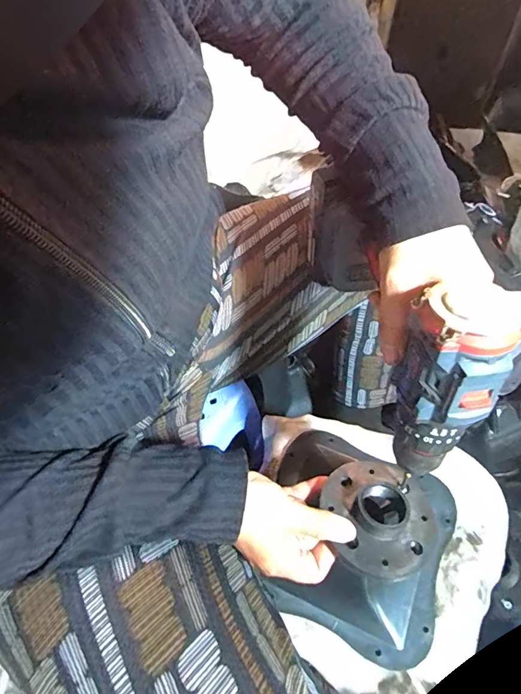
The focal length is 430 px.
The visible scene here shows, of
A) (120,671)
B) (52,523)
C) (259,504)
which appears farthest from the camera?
(259,504)

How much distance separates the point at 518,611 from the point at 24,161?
586 millimetres

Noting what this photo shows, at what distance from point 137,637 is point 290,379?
509 millimetres

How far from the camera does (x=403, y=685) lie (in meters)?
0.38

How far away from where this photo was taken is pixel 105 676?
9.89 inches

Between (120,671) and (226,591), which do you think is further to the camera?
(226,591)

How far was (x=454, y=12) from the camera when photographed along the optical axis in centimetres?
126.0

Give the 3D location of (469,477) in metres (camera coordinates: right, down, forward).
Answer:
(0.230, 0.144, 0.475)

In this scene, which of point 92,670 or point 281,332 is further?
point 281,332

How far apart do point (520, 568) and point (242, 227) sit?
0.50 metres

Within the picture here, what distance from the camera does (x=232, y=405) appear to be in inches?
22.01

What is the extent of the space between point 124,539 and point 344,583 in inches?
8.81

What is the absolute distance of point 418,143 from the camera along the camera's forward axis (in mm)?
284

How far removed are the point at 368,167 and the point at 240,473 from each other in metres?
0.23

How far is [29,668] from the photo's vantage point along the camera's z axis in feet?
0.90

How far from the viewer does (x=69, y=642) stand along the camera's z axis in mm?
266

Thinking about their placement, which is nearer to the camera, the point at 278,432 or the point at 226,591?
the point at 226,591

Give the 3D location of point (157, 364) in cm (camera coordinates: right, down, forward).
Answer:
(-7.0, 1.2, 29.4)

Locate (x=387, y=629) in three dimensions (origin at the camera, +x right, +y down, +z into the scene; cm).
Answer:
(11.7, 25.9, 39.5)

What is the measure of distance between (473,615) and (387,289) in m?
0.34

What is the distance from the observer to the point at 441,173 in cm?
28.4

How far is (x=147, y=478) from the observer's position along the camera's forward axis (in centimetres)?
30.6

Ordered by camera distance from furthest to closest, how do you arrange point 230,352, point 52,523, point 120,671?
point 230,352 → point 52,523 → point 120,671
